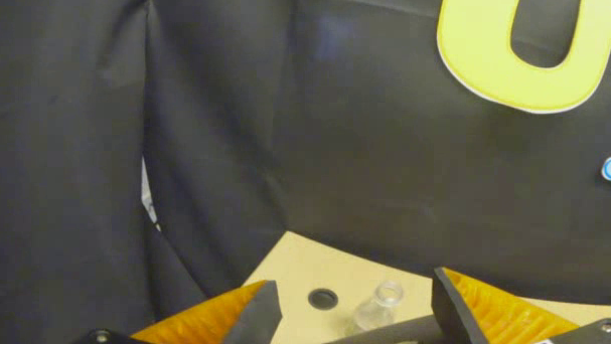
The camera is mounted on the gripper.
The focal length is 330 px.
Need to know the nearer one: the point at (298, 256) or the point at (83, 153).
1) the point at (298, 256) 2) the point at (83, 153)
2)
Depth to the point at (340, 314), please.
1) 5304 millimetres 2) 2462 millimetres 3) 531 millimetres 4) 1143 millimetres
3)
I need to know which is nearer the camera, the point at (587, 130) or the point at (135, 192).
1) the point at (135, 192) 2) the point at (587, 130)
2)
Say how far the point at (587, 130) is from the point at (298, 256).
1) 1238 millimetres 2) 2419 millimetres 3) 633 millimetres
3)
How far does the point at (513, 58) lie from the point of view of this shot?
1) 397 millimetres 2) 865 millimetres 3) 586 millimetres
1)
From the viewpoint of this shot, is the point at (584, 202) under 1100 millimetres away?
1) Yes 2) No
1)
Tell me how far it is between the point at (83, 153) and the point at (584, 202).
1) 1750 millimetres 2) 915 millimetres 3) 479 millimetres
2)
